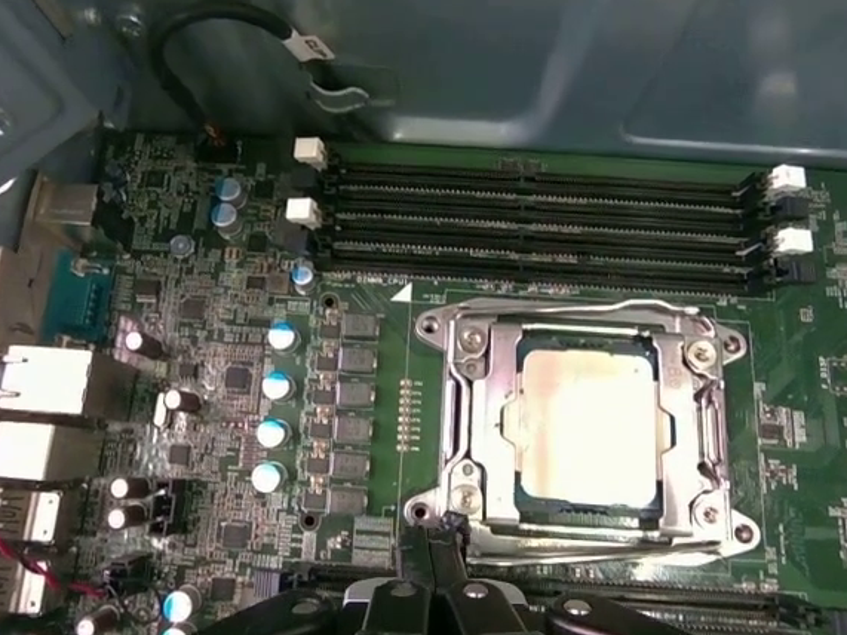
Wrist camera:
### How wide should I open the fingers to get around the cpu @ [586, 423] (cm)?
~4.5 cm.

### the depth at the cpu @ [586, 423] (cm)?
~17.1 cm.

